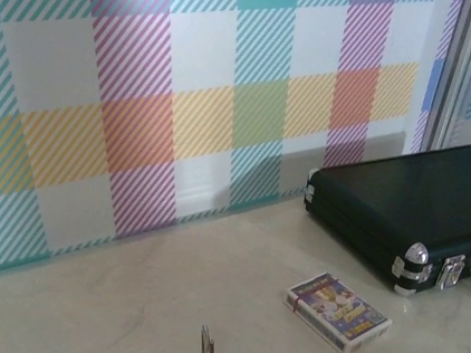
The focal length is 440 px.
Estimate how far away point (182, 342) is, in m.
0.413
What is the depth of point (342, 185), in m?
0.541
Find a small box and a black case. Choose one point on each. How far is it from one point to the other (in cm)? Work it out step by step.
Small box: pixel (348, 323), depth ≈ 41.3 cm
Black case: pixel (440, 217), depth ≈ 48.4 cm
Gap in the image plane ≈ 16.2 cm
Depth gap = 48.4 - 41.3 = 7.1 cm
Total distance = sqrt(gap in the image plane^2 + depth gap^2) = sqrt(16.2^2 + 7.1^2) = 17.7 cm
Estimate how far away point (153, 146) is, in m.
0.549
